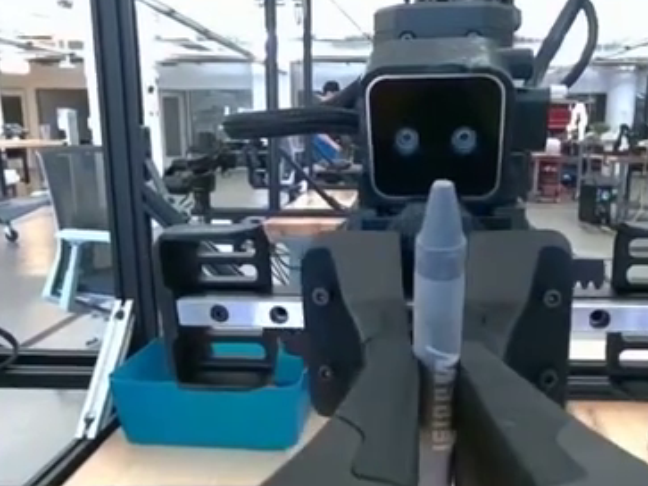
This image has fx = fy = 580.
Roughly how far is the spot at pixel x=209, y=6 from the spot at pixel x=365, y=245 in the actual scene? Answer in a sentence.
I'd say 4.89 m.
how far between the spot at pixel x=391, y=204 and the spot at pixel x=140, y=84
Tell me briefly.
Estimated: 0.50 m.
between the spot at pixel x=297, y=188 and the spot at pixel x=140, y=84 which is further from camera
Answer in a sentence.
The spot at pixel x=297, y=188 is further.
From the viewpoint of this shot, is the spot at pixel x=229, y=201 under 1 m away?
no
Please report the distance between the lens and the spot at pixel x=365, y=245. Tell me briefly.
Looks like 0.17 m.
